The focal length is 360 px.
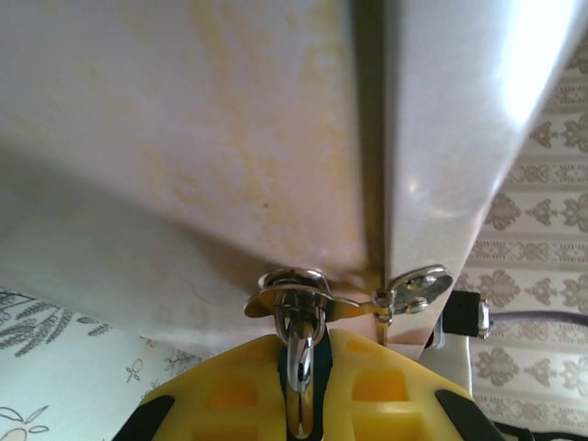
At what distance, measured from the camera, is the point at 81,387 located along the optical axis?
12.5 centimetres

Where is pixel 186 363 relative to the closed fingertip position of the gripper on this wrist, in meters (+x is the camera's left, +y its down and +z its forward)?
(0.061, 0.041, 0.095)

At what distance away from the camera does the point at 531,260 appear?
636 millimetres

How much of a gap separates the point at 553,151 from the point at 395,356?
2.391 feet

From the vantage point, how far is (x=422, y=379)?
6.7cm

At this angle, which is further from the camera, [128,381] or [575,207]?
[575,207]

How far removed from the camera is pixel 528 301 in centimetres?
63.3

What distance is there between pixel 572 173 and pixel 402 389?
73.8cm

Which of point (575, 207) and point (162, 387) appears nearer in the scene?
point (162, 387)

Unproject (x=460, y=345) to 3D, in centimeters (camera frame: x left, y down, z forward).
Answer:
(-8.2, 6.3, 17.8)

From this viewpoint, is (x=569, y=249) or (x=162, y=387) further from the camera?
(x=569, y=249)

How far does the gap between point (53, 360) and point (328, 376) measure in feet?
0.32

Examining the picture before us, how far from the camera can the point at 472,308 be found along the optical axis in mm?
181

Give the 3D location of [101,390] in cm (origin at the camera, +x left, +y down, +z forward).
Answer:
(7.4, 6.4, 13.4)

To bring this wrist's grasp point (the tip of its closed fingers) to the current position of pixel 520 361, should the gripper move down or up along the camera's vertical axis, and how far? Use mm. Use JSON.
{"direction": "down", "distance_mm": 216}

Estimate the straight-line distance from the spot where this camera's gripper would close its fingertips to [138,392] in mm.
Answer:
101

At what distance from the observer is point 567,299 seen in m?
0.62

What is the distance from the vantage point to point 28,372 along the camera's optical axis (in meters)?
0.11

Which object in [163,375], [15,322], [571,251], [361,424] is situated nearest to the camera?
[361,424]

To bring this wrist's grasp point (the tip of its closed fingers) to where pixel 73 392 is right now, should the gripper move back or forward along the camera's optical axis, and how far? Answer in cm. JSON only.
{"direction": "forward", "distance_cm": 2.8}

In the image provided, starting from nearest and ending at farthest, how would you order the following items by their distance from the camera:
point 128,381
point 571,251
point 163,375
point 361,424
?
point 361,424, point 128,381, point 163,375, point 571,251

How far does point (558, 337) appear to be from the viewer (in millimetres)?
619

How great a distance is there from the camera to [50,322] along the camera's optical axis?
113mm

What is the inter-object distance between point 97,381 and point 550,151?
2.479 feet

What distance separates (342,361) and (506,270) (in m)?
0.68

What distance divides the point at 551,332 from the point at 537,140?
343 mm

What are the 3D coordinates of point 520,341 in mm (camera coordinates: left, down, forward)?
(-399, 215, 634)
